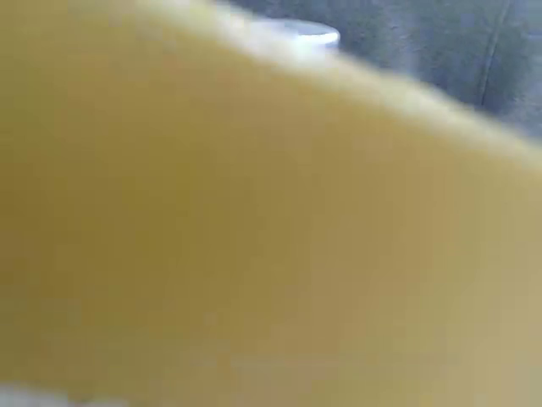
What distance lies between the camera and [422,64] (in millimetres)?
414

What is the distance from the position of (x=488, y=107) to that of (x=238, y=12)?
0.971ft

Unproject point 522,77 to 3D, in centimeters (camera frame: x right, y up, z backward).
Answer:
(23.9, 12.3, -37.3)

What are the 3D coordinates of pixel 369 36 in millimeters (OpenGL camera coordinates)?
(98, 178, -410)

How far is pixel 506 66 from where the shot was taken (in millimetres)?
377

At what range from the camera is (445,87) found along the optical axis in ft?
1.38

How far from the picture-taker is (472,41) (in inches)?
14.85

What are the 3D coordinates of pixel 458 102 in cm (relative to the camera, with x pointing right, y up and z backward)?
(20.0, 11.3, -42.6)

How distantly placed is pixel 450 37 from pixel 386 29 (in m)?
0.06

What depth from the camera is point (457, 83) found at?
1.354 ft

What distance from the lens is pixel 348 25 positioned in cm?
40.8

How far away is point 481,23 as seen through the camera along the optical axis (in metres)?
0.36

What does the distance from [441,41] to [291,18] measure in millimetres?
159

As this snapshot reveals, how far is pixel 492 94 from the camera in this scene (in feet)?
1.32

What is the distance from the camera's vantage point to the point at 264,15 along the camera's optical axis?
42.8 centimetres
